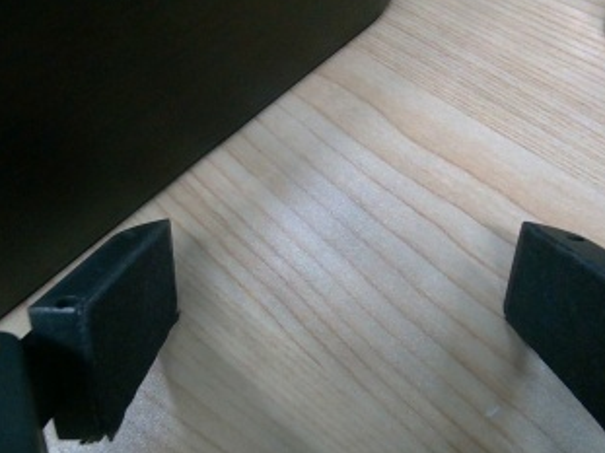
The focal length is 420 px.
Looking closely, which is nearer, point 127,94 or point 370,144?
point 127,94

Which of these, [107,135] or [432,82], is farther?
[432,82]

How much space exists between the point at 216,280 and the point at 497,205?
77 mm

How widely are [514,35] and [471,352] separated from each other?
0.113 m

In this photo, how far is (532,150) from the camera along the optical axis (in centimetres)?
12.3

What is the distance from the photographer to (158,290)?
8.0 centimetres

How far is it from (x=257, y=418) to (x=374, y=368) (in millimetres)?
28

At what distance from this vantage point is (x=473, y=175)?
0.119 metres

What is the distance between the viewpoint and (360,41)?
0.474 feet

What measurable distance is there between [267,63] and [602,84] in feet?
0.353

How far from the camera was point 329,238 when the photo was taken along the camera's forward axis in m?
0.110

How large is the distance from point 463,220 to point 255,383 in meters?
0.067

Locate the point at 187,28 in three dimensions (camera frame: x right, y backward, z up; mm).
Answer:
(-24, -87, 41)

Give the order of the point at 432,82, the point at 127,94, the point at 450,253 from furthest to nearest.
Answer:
the point at 432,82, the point at 450,253, the point at 127,94

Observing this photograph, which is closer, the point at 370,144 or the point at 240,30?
the point at 240,30

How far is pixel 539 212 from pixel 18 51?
4.74 inches

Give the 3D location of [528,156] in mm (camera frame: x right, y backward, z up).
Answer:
(65, -122, 20)

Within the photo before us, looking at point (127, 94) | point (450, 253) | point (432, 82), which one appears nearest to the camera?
point (127, 94)

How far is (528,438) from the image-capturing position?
3.46 inches

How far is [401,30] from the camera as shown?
0.483 ft

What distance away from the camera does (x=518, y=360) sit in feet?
0.313

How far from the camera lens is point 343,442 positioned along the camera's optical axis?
0.087m

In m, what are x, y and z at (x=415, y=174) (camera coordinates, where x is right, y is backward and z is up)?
(0.032, -0.119, 0.015)
